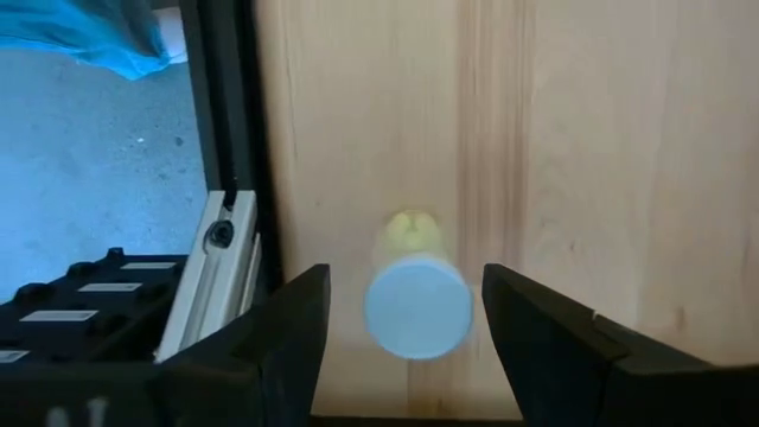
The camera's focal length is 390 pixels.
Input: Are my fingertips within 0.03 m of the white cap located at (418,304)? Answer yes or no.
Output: Yes.
